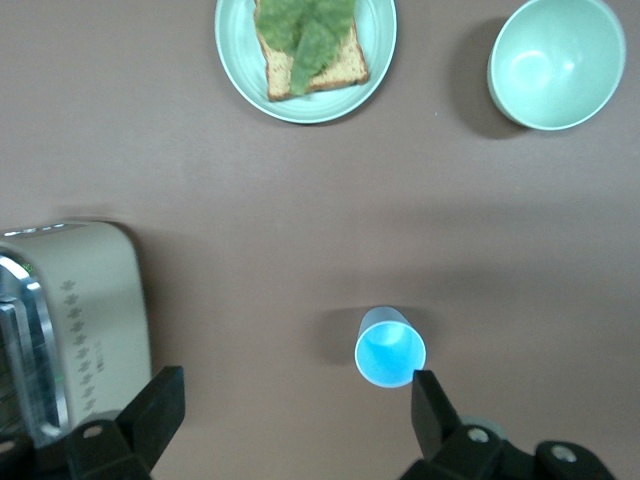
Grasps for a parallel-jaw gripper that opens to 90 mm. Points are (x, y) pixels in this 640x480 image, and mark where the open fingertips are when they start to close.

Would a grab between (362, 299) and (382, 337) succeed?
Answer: Yes

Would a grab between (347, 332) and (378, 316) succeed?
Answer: No

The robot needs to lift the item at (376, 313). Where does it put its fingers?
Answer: [[372, 305], [380, 328]]

